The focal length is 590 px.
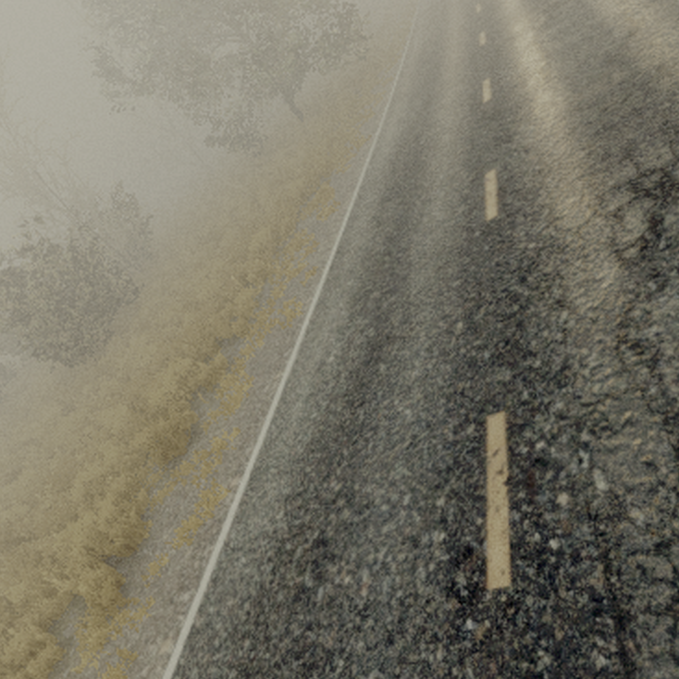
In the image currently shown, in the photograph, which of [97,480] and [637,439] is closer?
[637,439]

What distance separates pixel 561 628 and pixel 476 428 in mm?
1844

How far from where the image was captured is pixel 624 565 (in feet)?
11.7

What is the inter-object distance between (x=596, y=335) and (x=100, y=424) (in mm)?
12228

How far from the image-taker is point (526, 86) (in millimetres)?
10475

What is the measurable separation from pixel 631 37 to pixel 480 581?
8.95 m

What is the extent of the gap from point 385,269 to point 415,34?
2146 centimetres

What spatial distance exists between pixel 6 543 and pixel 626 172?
1261 centimetres

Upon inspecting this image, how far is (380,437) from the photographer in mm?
6079

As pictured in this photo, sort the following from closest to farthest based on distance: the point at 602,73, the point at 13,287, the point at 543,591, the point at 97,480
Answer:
the point at 543,591
the point at 602,73
the point at 97,480
the point at 13,287

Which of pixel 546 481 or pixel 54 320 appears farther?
pixel 54 320

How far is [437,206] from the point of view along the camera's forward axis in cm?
927

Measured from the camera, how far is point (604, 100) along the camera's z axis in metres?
7.94

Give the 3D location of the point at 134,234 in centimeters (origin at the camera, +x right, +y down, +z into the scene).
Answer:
(-901, -479, 2628)

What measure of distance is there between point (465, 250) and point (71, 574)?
696 centimetres

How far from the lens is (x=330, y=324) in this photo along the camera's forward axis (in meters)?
9.04

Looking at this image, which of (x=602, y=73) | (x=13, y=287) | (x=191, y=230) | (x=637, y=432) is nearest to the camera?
(x=637, y=432)

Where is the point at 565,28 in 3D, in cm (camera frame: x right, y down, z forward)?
(472, -650, 1145)

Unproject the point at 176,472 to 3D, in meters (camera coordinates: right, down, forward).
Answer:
(-2.39, 1.91, 9.24)

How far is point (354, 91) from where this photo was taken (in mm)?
26761

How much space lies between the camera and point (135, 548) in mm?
8569

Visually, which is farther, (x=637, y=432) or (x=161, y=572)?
(x=161, y=572)

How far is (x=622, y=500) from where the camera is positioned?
3.83 m
